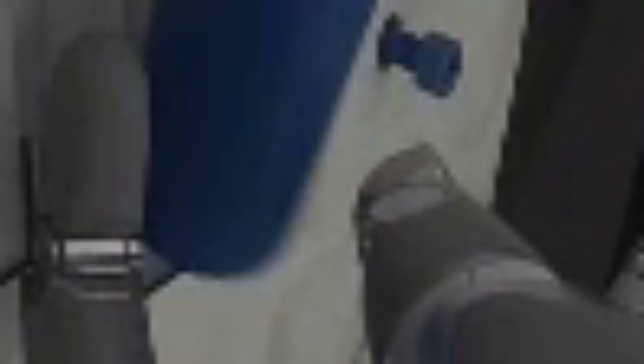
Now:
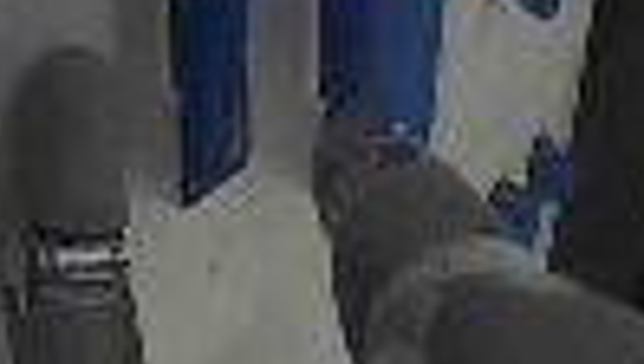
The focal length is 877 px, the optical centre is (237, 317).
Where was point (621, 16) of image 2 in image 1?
[550, 109]
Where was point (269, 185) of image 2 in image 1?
hidden
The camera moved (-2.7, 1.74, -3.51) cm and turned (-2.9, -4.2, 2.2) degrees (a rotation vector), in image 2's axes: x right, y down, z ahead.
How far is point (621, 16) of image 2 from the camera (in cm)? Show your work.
In image 1: (550, 109)
Lens distortion: too large to triangulate
Depth ~ 43.0 cm
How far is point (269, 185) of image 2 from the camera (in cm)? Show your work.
In image 1: hidden, so can't triangulate
Depth ~ 21.3 cm
